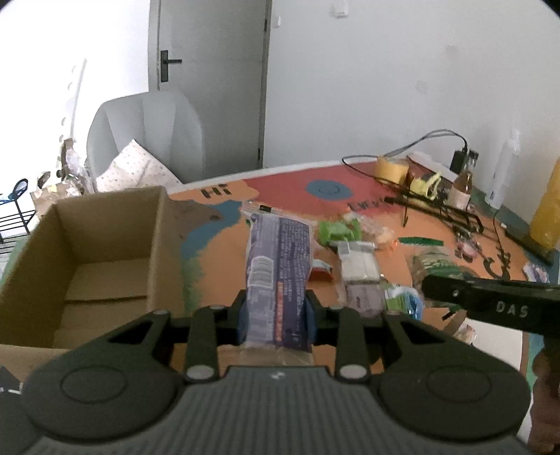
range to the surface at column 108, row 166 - 80.5 centimeters.
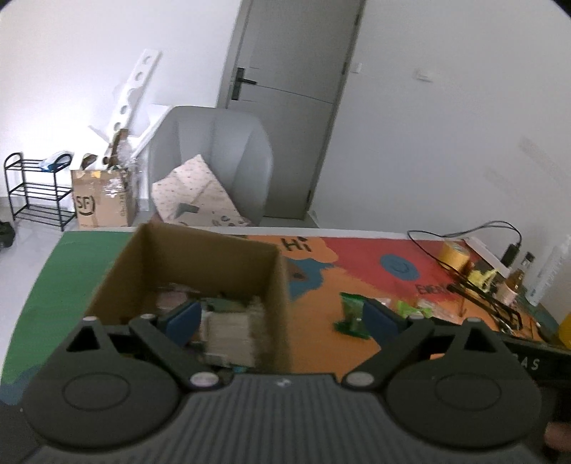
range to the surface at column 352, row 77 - 163.9 centimeters.
